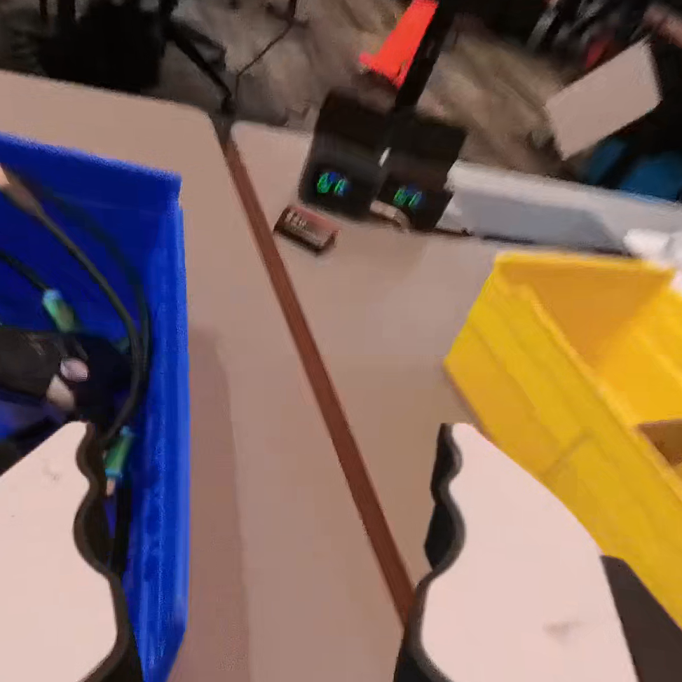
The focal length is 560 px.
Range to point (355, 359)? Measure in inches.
The camera is 18.3 inches from point (355, 359).

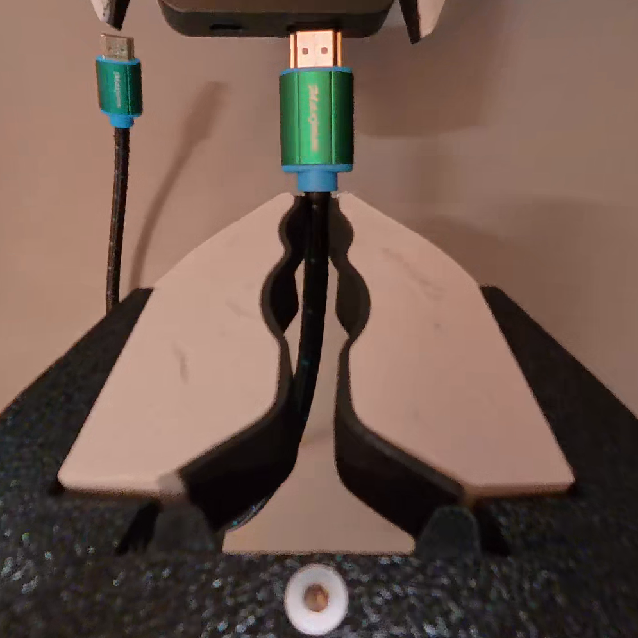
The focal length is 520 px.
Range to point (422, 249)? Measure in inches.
The camera is 4.1 inches from point (422, 249).

